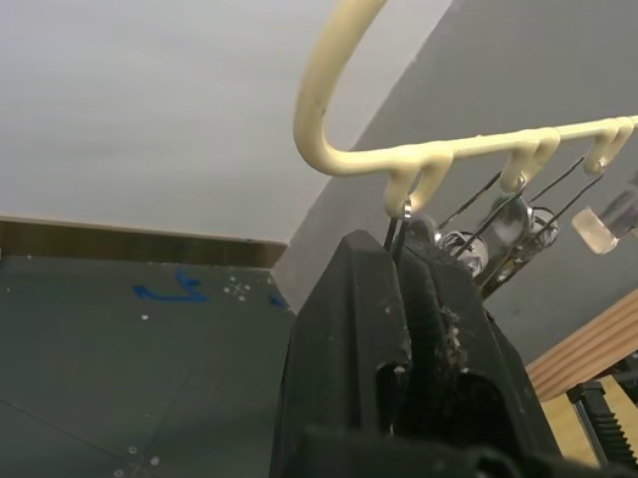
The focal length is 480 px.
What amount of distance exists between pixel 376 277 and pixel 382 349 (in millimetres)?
13

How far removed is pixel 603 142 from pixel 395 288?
0.306 ft

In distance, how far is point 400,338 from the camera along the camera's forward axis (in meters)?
0.066

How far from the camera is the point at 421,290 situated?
7.6cm

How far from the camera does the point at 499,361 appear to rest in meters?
0.065

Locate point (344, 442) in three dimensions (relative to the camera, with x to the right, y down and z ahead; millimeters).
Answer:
(3, 22, 52)

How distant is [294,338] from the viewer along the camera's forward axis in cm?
7.4

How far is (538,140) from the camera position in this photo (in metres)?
0.114

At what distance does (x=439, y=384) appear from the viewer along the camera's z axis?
0.066m

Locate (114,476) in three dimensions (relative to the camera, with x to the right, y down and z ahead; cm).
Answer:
(-32.3, 37.5, 77.4)

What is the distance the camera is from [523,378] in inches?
2.73

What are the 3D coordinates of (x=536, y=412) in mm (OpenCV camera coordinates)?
(30, 24, 65)

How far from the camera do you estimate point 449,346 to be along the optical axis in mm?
66

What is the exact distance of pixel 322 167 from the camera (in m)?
0.095

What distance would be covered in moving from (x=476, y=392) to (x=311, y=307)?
0.028 meters
